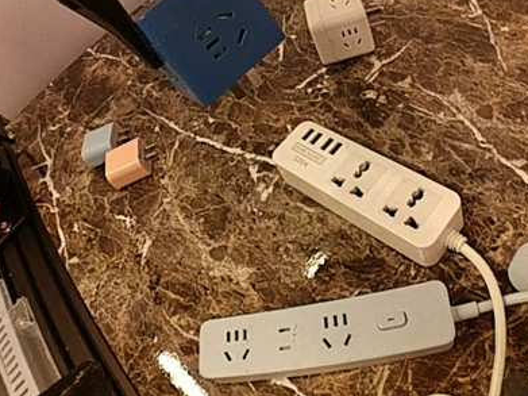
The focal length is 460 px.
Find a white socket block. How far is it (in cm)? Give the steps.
Pixel: (338, 22)
Opposite edges: (310, 34), (366, 17)
Apparent span = sqrt((366 - 310)^2 + (34 - 17)^2) = 59 px
Real span ≈ 5.6 cm
Distance from the camera = focal length * real span / apparent span = 460 * 5.6 / 59 = 43.7 cm
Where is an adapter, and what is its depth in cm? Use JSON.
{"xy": [407, 322], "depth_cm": 27.2}
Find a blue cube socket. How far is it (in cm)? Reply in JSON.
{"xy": [208, 31], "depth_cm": 22.5}
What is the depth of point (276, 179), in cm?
40.9
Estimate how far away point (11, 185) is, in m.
0.52
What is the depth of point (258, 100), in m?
0.48
